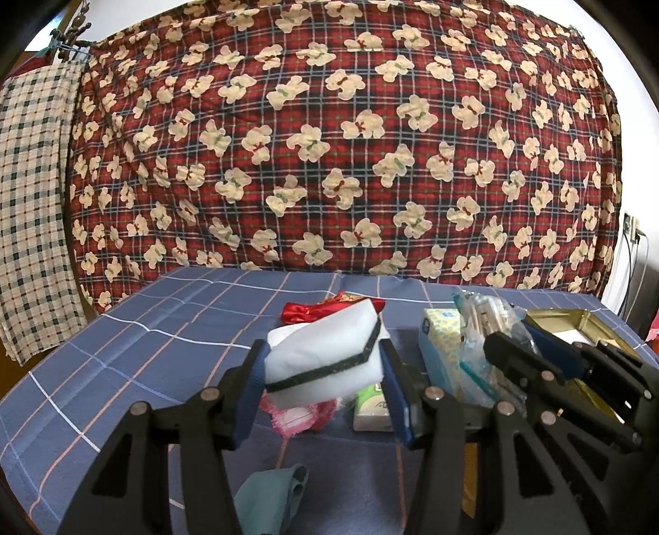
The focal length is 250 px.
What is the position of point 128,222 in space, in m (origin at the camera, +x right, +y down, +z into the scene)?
(-0.529, -0.160, 0.523)

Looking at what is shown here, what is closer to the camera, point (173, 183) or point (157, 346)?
point (157, 346)

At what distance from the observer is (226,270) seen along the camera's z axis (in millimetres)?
517

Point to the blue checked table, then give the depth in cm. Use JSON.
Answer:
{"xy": [165, 321], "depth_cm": 31.3}

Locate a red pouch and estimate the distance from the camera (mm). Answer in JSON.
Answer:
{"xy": [317, 309], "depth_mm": 280}

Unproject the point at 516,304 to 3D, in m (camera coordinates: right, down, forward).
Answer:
(0.394, 0.046, 0.400)

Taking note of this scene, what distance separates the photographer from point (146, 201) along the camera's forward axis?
504 millimetres

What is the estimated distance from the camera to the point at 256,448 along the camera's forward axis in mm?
157

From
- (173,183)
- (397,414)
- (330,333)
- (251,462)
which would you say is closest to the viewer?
(397,414)

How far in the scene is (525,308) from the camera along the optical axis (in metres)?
0.38

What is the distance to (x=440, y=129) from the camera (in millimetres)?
360

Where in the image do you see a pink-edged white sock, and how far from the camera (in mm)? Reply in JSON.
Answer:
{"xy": [297, 416], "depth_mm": 166}

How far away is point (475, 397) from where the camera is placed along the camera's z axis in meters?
0.11

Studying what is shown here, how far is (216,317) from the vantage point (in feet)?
1.11

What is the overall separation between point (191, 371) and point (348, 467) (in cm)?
18.2

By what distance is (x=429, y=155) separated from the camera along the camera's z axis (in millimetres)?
387

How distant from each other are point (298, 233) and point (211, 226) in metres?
0.19

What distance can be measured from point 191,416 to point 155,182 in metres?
0.59

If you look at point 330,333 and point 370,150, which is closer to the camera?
point 330,333

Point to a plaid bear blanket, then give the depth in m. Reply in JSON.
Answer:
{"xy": [330, 144], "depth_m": 0.394}

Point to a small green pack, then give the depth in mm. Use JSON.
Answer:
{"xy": [371, 408], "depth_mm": 173}

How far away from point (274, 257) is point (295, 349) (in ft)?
1.38

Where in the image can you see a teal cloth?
(272, 498)
